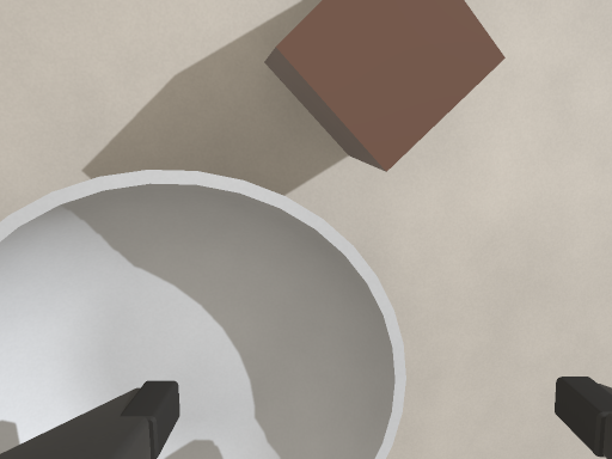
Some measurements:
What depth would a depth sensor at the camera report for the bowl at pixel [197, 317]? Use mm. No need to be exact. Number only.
137
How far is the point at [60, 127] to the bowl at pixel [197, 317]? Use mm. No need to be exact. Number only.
63
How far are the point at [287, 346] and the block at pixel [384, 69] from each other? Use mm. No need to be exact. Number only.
85
